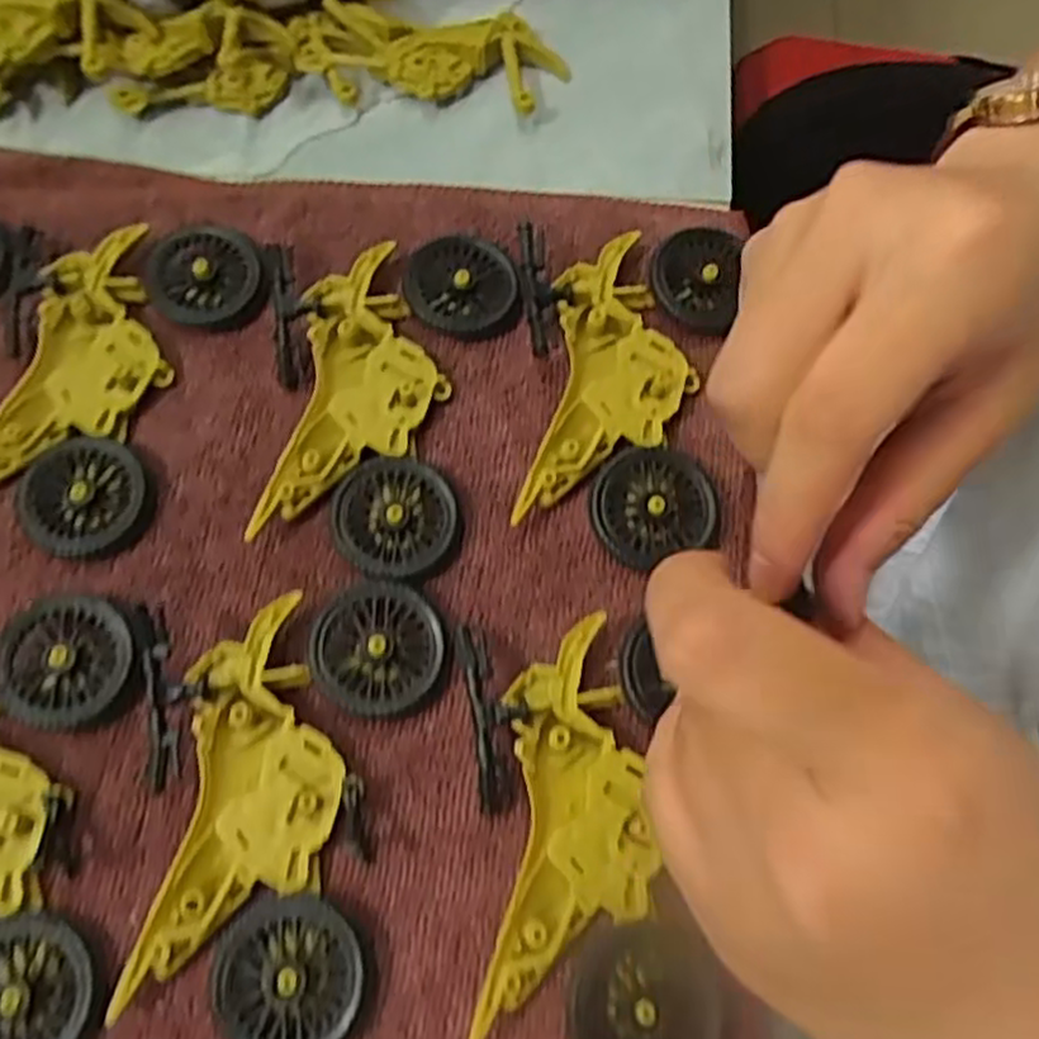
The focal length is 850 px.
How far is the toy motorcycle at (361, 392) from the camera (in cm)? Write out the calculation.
Edge pixels: (395, 242), (250, 542)
Real size ≈ 10.4 cm
Apparent size = √((395 - 250)² + (542 - 242)²) = 333 px
Distance = focal length × real size / apparent size = 850 × 10.4 / 333 = 26.5 cm
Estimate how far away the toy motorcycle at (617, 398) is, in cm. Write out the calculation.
Edge pixels: (639, 232), (514, 526)
Real size ≈ 10.0 cm
Apparent size = √((639 - 514)² + (526 - 232)²) = 319 px
Distance = focal length × real size / apparent size = 850 × 10.0 / 319 = 26.6 cm
